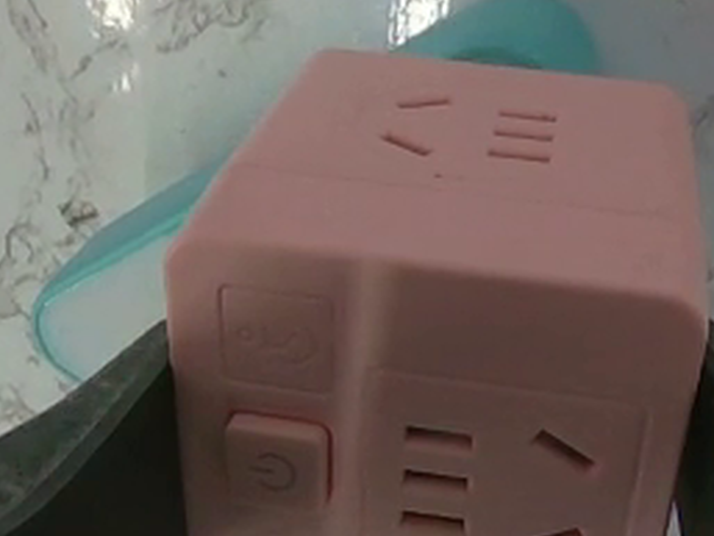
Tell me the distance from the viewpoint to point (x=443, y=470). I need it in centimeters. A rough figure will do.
12
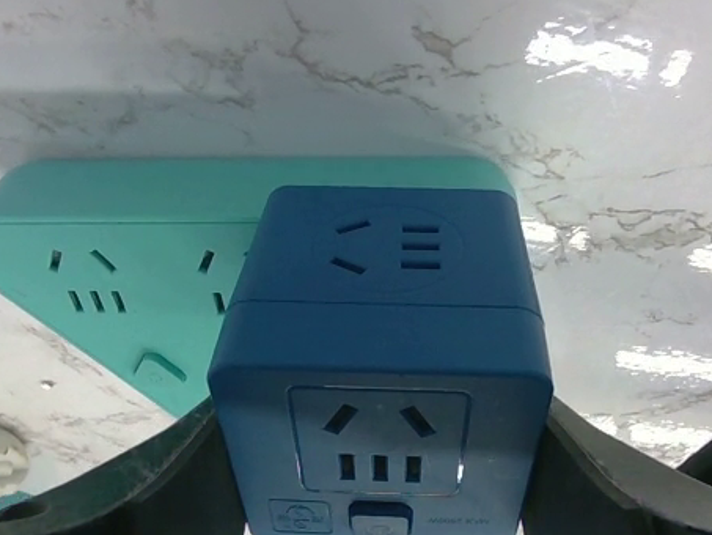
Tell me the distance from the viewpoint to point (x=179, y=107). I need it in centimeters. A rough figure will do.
17
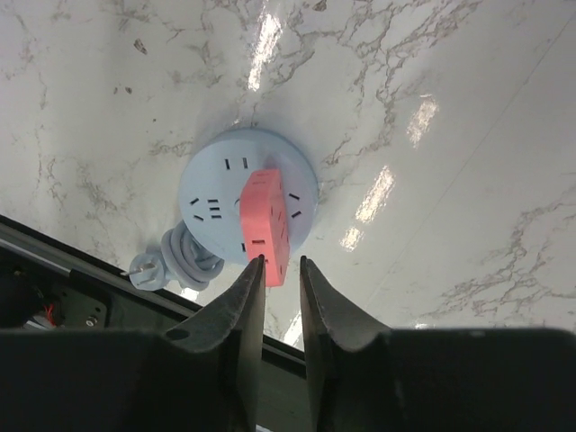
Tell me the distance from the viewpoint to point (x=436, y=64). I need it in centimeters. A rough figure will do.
21
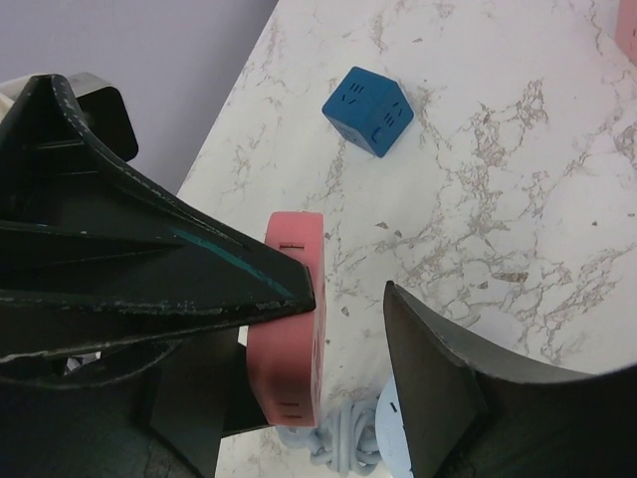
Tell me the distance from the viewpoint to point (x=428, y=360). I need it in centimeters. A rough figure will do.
9
